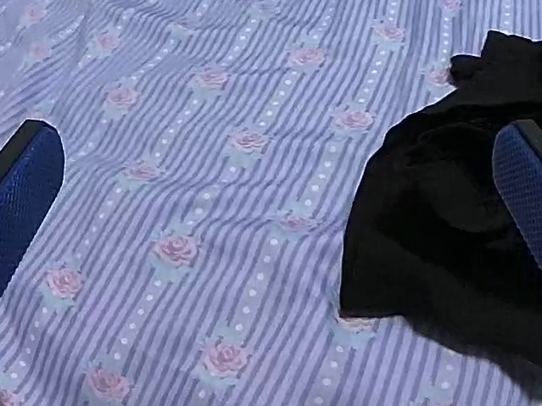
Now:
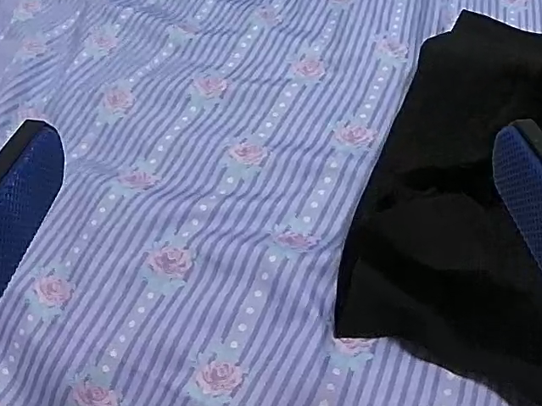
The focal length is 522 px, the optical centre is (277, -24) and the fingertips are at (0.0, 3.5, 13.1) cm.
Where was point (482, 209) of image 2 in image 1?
[482, 192]
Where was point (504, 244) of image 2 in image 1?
[505, 224]
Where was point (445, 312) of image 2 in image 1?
[448, 290]
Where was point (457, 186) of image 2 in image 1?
[457, 167]
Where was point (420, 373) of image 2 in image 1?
[422, 350]
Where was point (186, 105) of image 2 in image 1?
[188, 99]
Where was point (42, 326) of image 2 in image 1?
[56, 318]
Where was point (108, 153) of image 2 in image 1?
[114, 149]
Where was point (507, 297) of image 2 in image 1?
[510, 273]
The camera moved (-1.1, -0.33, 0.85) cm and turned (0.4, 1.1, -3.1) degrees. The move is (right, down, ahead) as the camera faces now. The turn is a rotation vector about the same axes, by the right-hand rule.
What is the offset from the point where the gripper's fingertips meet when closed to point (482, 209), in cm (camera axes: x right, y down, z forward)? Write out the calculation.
Same point in image 1: (482, 192)
Lens distortion: too large to triangulate
Estimated depth ≈ 23.5 cm
Right of the camera ≈ 10.6 cm
Down from the camera ≈ 12.0 cm
Offset = (right, down, depth) - fingertips = (10.6, 12.0, 23.5) - (0.0, 3.5, 13.1) = (10.6, 8.5, 10.4) cm
If I closed now, would that point be between the fingertips? no
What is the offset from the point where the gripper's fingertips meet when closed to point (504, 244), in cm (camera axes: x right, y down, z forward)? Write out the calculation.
Same point in image 1: (505, 224)
Lens distortion: too large to triangulate
Estimated depth ≈ 21.8 cm
Right of the camera ≈ 11.4 cm
Down from the camera ≈ 13.4 cm
Offset = (right, down, depth) - fingertips = (11.4, 13.4, 21.8) - (0.0, 3.5, 13.1) = (11.4, 9.9, 8.7) cm
If I closed now, would that point be between the fingertips? no
